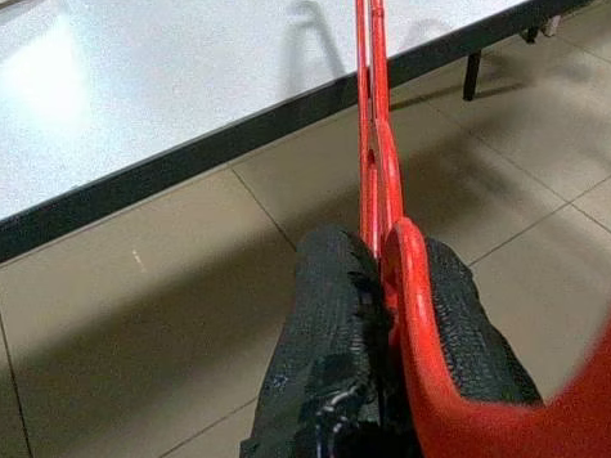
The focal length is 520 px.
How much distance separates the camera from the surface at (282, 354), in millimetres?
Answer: 67
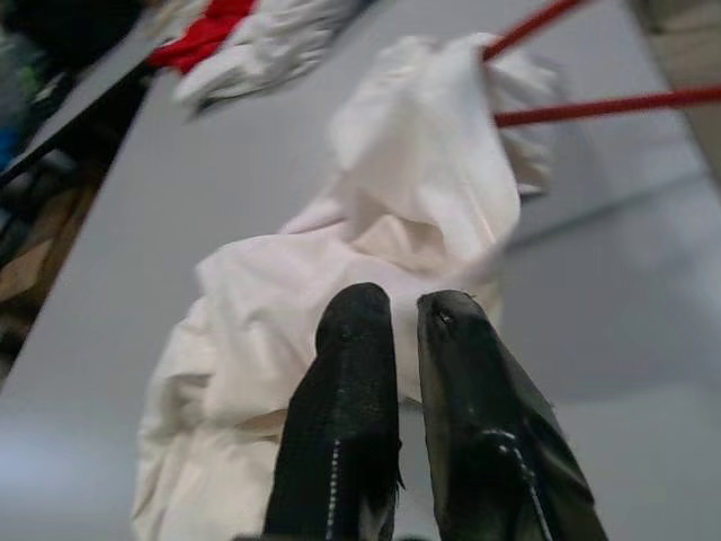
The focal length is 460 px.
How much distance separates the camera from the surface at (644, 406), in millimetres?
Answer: 187
